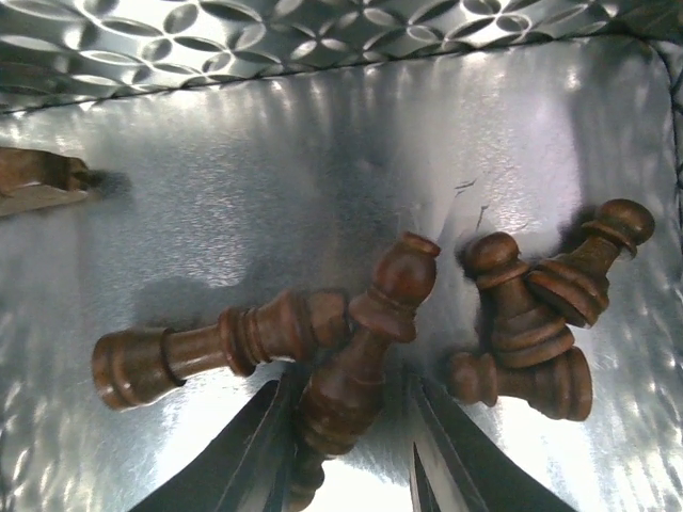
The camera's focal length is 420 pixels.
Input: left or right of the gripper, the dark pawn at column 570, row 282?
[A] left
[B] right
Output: B
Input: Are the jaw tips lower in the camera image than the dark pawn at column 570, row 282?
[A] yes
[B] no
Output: A
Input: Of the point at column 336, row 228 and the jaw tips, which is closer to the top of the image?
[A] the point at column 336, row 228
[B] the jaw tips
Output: A
